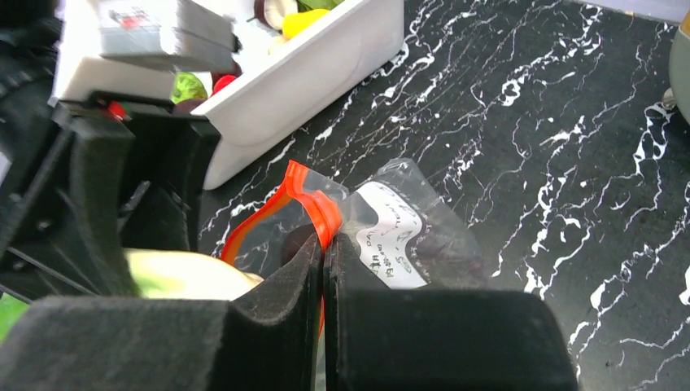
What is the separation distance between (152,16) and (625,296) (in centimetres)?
42.8

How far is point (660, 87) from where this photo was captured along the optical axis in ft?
1.341

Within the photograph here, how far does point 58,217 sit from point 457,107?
433mm

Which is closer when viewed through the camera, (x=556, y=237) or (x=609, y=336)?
(x=609, y=336)

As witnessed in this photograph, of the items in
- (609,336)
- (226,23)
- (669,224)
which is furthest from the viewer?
(669,224)

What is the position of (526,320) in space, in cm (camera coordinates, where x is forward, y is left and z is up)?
(3.2, -1.7, -1.1)

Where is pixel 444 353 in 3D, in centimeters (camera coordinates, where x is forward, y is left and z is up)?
(3.0, -0.9, -1.3)

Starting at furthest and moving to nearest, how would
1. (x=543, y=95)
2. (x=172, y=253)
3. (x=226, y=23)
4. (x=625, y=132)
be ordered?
(x=543, y=95), (x=625, y=132), (x=172, y=253), (x=226, y=23)

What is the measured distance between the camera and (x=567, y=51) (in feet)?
1.506

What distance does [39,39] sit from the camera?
6.97 inches

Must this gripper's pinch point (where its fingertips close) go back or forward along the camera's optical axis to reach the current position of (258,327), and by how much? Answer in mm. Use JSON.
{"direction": "back", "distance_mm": 105}

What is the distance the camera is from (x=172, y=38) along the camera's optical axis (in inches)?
5.31

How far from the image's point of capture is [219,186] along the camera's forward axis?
1.641ft

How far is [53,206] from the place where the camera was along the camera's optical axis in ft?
0.521

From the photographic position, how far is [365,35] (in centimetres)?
44.1

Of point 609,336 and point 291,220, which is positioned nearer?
point 609,336

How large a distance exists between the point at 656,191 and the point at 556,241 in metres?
0.115

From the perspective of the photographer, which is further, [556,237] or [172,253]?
[556,237]

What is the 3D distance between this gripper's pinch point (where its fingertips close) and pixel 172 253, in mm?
89

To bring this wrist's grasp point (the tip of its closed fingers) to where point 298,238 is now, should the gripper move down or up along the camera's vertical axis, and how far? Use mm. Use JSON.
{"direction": "down", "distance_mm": 32}

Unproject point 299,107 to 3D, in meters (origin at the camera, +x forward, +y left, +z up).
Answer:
(0.468, 0.060, 0.121)

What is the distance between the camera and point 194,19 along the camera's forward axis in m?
0.140

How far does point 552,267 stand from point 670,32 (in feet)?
1.128

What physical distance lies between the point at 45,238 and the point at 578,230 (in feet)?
1.436

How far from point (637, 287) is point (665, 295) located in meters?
0.021

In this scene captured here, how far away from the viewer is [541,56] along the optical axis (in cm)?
46.6

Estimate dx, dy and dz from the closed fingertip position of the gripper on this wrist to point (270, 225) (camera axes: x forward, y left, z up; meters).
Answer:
(0.312, 0.089, -0.017)
